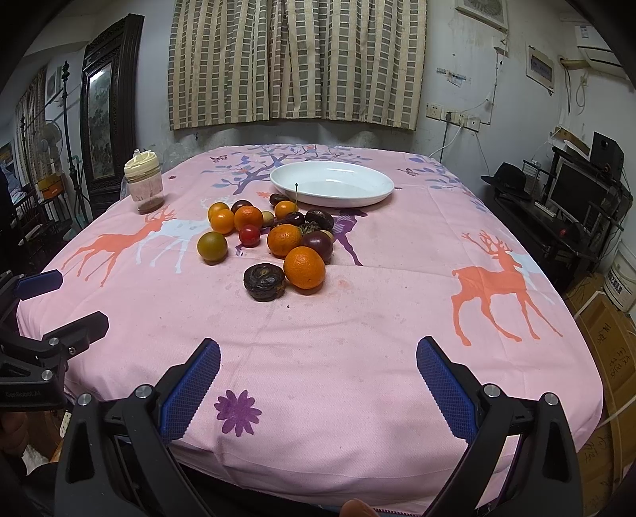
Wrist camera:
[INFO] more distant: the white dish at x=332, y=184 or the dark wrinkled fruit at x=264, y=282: the white dish
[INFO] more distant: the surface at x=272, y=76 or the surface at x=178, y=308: the surface at x=272, y=76
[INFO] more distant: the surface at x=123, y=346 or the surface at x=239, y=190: the surface at x=239, y=190
